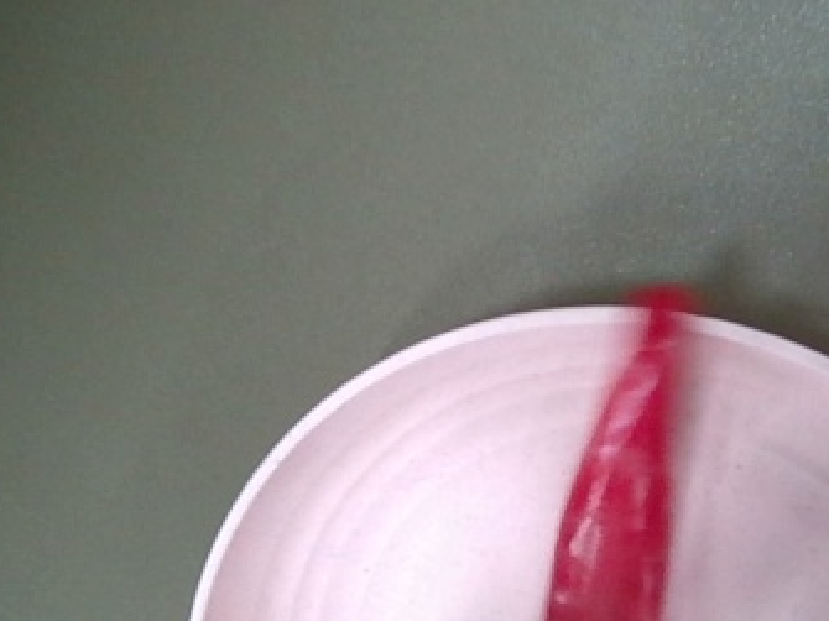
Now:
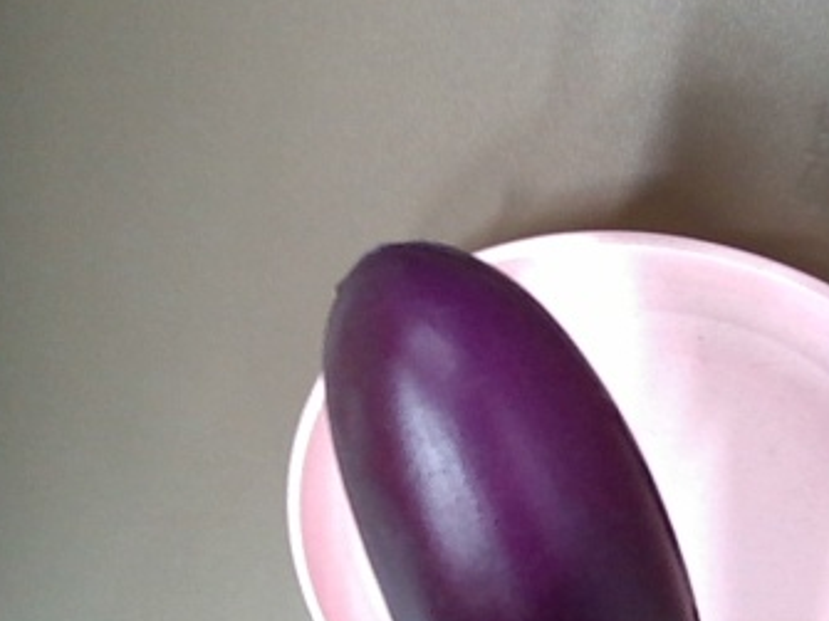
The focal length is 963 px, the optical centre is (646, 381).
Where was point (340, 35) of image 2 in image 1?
[407, 72]
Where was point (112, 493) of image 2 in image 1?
out of view
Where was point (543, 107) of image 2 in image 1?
[616, 185]
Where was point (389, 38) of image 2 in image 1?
[462, 84]
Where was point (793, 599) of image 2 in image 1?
out of view
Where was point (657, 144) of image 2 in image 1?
[733, 245]
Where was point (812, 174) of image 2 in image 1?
out of view
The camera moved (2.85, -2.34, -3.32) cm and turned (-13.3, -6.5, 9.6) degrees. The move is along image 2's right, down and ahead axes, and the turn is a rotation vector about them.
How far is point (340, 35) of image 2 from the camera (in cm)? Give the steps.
In image 1: (407, 72)
Lens distortion: small
With the camera's turn undone = (407, 72) rotated by (13.3, 6.5, -9.6) degrees = (431, -146)
Shift in y = -146 − 35 = -181 px
Pixels from centre = -146 − 381 = -527 px
Depth = (focal length × move down − pixels from centre × move ahead) ÷ shift = (963 × (-2.34) − (-527) × (-3.32)) ÷ (-181) = (-2253.42 − 1749.64) ÷ (-181) = -4003.06 ÷ (-181) = 22.1 cm
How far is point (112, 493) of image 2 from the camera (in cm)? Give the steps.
In image 1: out of view, so can't triangulate
Estimated depth ≈ 30.3 cm
